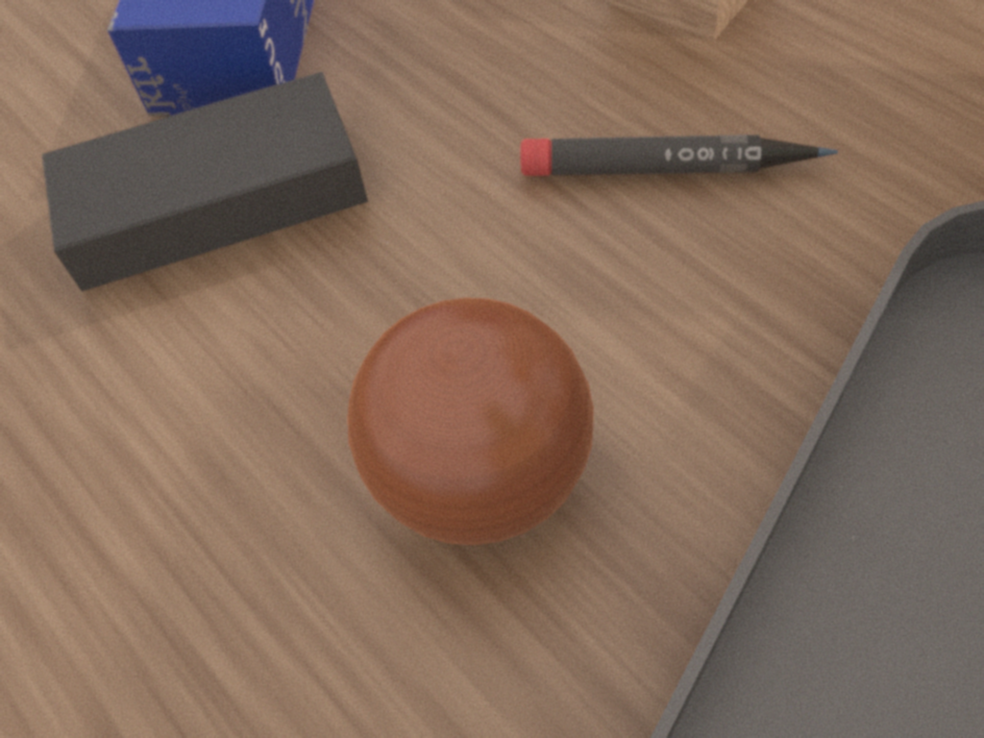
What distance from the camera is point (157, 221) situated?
28.2 cm

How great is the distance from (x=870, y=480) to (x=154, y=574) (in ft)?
0.582

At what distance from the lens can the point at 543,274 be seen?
0.284m

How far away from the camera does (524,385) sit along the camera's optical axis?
0.201 meters

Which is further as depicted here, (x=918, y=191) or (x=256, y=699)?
(x=918, y=191)

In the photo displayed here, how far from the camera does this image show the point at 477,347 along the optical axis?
0.663 feet

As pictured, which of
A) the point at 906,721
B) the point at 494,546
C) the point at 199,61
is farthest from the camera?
the point at 199,61

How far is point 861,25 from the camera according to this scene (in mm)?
333

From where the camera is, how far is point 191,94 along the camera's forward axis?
1.071 ft

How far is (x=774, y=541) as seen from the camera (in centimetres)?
23.0

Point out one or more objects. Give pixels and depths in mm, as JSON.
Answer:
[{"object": "ball", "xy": [470, 421], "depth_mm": 197}]

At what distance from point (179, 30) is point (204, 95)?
26 mm

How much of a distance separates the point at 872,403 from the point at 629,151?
0.104 m

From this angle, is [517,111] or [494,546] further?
[517,111]

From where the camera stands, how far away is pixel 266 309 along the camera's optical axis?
0.285 m

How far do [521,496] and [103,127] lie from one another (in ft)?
0.727

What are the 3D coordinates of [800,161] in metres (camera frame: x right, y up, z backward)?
(0.095, 0.064, -0.300)

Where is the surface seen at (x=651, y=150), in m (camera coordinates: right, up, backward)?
(0.048, 0.066, -0.294)
